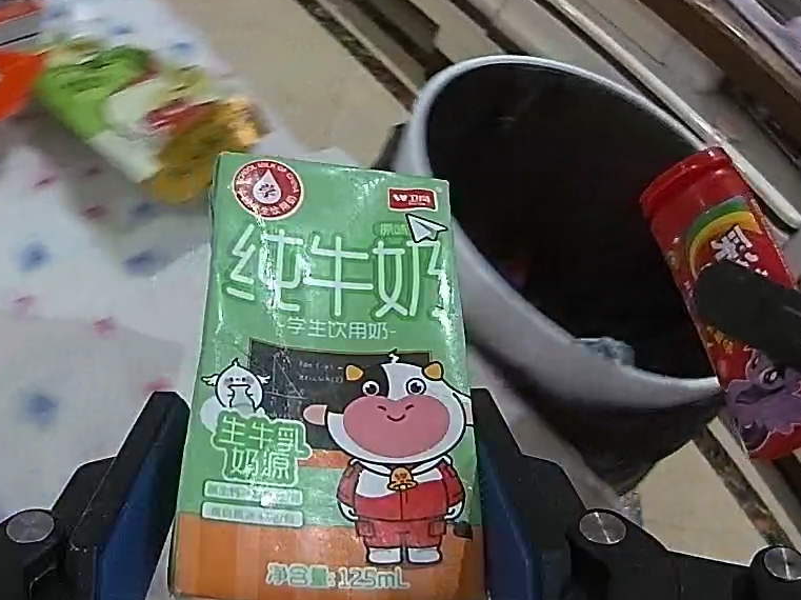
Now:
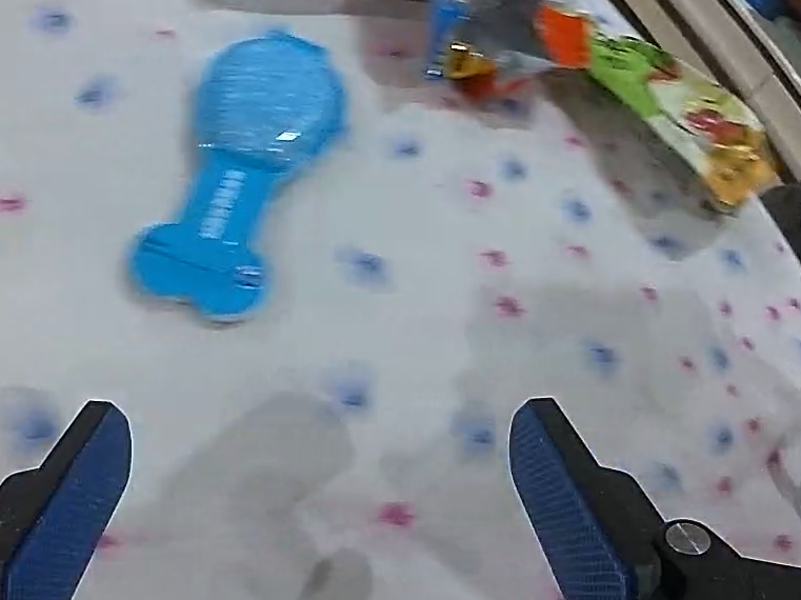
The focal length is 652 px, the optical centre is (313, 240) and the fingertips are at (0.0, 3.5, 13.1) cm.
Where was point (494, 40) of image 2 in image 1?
out of view
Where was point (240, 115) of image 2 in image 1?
out of view
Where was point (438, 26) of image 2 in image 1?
out of view
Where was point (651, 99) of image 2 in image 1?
[100, 115]
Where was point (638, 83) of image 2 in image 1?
[101, 99]
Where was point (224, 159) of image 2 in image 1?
out of view
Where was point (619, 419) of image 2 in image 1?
[51, 465]
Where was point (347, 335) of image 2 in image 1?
out of view
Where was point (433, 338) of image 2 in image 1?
out of view
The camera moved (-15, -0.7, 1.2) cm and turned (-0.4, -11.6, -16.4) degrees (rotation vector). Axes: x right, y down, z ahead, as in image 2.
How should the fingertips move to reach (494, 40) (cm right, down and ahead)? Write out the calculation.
Match in image 1: out of view, so can't triangulate
Depth ~ 22.3 cm
Right of the camera ~ 6.6 cm
Down from the camera ~ -7.3 cm
From the fingertips = (right, down, depth) - fingertips = (6.6, -7.3, 22.3) - (0.0, 3.5, 13.1) = (6.6, -10.8, 9.2) cm
Would closing now pinch that exact spot? no
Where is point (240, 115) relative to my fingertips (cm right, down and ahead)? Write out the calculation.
Match in image 1: out of view, so can't triangulate
Depth ~ 19.0 cm
Right of the camera = (x - centre x) * depth / focal length = (240 - 313) * 19.0 / 652 = -2.1 cm
Down from the camera = (y - centre y) * depth / focal length = (115 - 240) * 19.0 / 652 = -3.6 cm
From the fingertips = (right, down, depth) - fingertips = (-2.1, -3.6, 19.0) - (0.0, 3.5, 13.1) = (-2.1, -7.1, 5.9) cm
Would closing now pinch that exact spot? no
